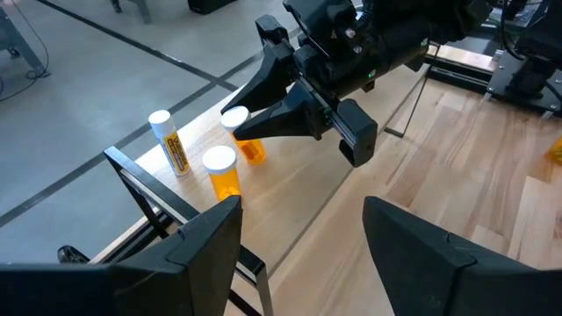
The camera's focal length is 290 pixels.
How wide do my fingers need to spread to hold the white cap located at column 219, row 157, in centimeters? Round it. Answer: ~3cm
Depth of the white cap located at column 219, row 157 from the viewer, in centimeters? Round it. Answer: ~23cm
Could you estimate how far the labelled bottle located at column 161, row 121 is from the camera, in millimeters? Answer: ~246mm
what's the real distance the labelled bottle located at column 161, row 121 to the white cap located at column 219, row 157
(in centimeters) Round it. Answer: ~7cm
